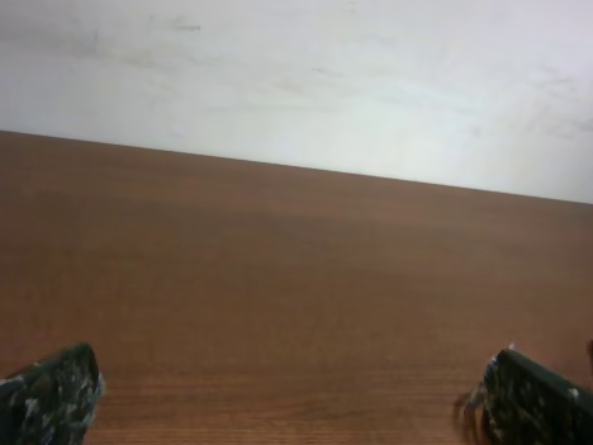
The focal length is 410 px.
Is there a white wall in this image?
Yes

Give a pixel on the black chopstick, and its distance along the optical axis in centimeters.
The camera can't see the black chopstick from here.

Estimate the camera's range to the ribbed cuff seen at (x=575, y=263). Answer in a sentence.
I can't tell, because I don't see any ribbed cuff.

Quick one: depth of the point at (x=210, y=368)? Answer in a sentence.
I'd say 29.4cm.

how about the point at (x=569, y=255), is it farther than 100cm from the camera
No

